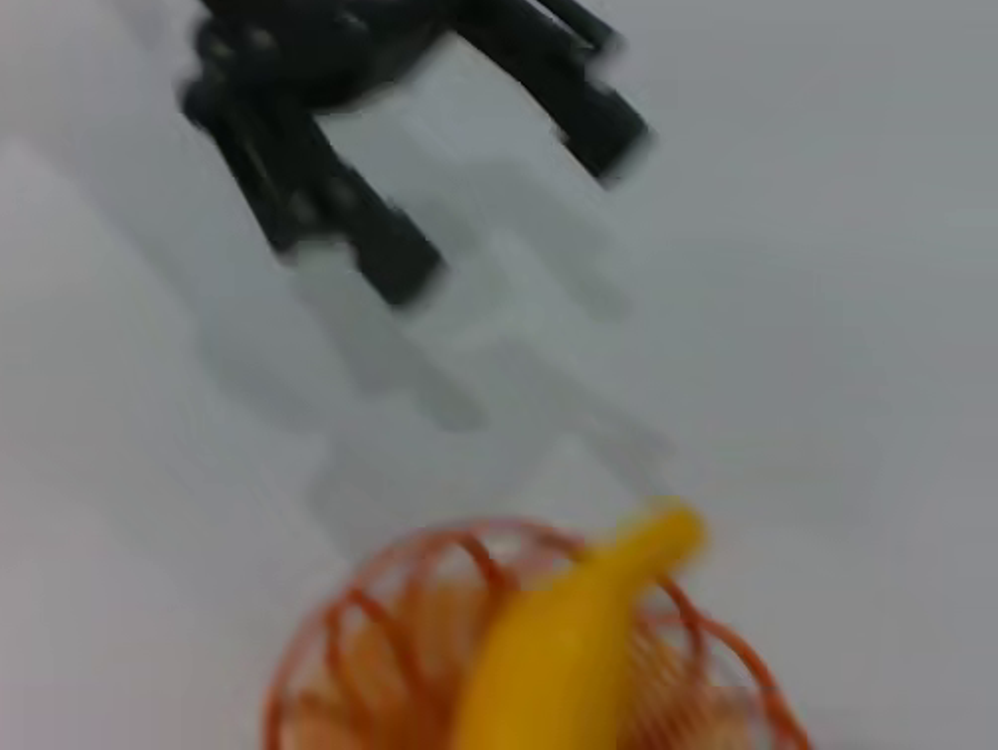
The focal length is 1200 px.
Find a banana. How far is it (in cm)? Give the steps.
Pixel: (559, 653)
Edges: (511, 601), (630, 652)
Apparent size = √((630 − 511)² + (652 − 601)²) = 129 px
Actual size ≈ 2.8 cm
Distance from the camera = focal length × actual size / apparent size = 1200 × 2.8 / 129 = 26.0 cm
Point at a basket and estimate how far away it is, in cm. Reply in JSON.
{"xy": [344, 653], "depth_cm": 28.5}
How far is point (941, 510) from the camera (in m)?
0.352
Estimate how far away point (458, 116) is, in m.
0.438
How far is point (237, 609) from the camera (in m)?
0.320
